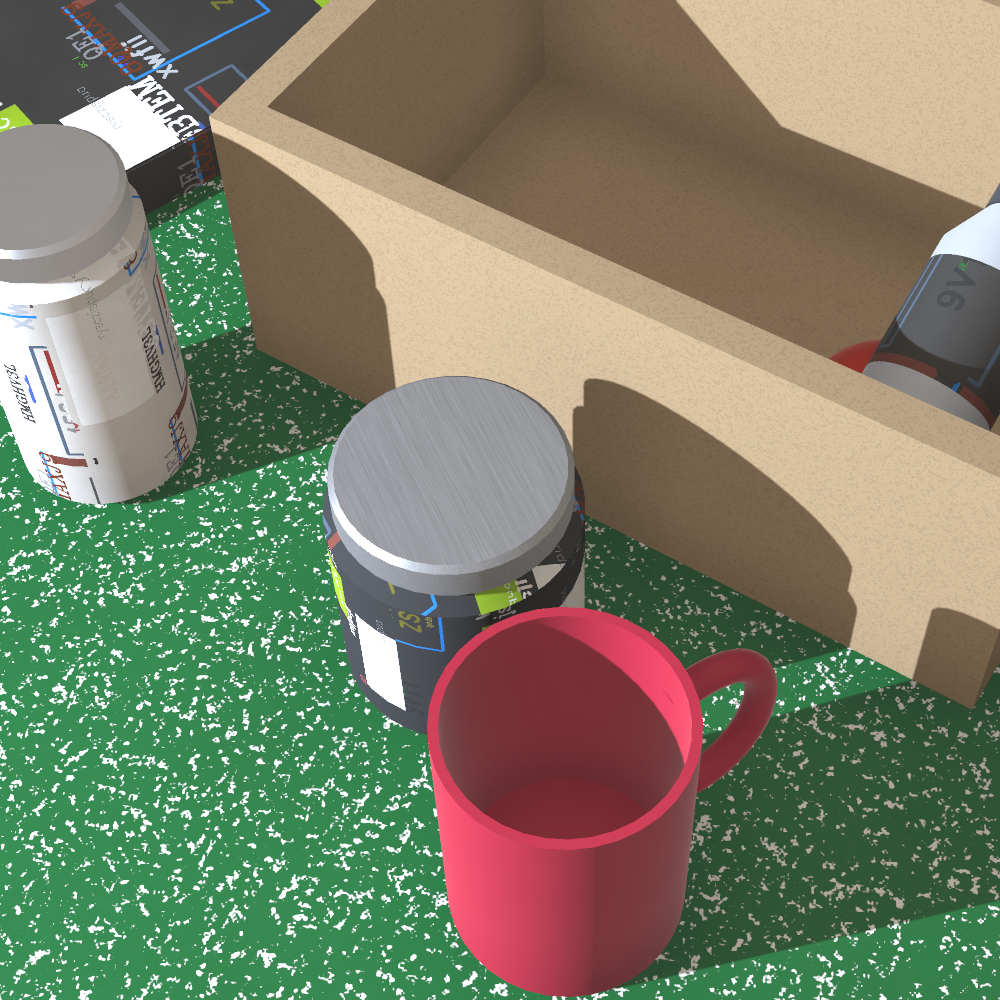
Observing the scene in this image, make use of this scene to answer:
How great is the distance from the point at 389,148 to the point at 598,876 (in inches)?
12.84

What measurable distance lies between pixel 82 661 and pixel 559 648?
0.627ft

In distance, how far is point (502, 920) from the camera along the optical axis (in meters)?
0.55

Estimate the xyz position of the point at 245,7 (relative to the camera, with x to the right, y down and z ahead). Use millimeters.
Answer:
(-109, -211, 814)

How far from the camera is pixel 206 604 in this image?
66.7 cm

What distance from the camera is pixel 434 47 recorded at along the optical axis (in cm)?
72.2

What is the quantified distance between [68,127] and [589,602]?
0.24 m

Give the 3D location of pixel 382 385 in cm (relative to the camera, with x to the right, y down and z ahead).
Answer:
(-4.3, -4.2, 70.1)

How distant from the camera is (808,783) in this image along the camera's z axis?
0.62m

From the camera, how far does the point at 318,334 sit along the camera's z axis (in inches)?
27.60

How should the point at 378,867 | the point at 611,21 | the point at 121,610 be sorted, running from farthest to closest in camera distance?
the point at 611,21, the point at 121,610, the point at 378,867

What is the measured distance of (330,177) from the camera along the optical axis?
0.62m

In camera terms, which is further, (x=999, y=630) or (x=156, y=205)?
(x=156, y=205)

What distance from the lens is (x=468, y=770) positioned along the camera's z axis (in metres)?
0.58

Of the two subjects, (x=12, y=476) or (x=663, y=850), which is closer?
(x=663, y=850)

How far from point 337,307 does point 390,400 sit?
10.2cm

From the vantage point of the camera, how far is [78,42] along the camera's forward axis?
804 millimetres
